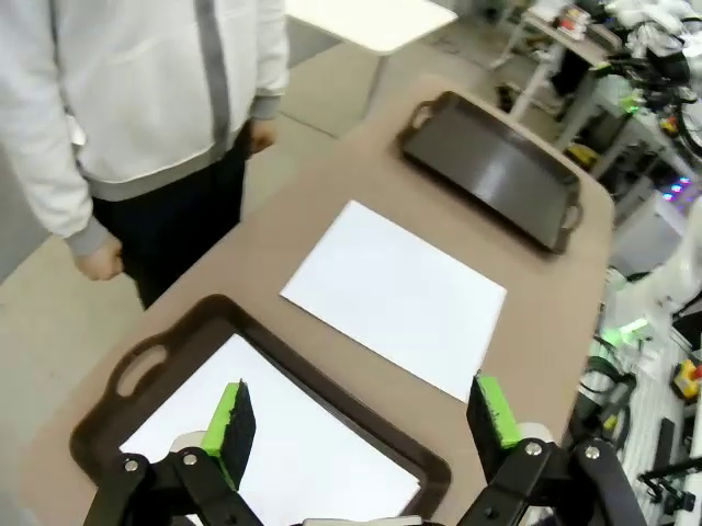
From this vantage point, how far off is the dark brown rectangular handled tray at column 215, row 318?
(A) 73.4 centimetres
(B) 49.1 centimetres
B
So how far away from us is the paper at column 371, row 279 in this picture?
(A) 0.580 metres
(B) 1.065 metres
A
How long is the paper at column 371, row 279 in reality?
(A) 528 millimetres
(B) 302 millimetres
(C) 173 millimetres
B
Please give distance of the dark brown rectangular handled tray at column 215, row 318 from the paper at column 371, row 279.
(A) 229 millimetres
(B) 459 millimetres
A
